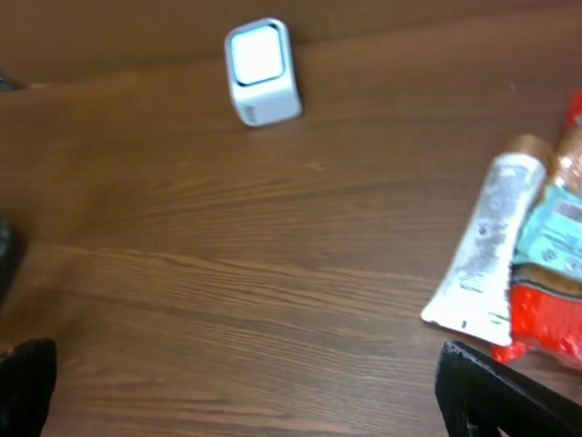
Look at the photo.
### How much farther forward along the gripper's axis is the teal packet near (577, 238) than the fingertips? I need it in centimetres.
22.4 centimetres.

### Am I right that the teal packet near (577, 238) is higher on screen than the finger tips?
Yes.

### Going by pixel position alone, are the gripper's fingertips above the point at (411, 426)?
Yes.

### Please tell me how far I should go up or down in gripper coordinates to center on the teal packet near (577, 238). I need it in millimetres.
Down 83 millimetres.

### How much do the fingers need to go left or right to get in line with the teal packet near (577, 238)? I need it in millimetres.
Right 282 millimetres.

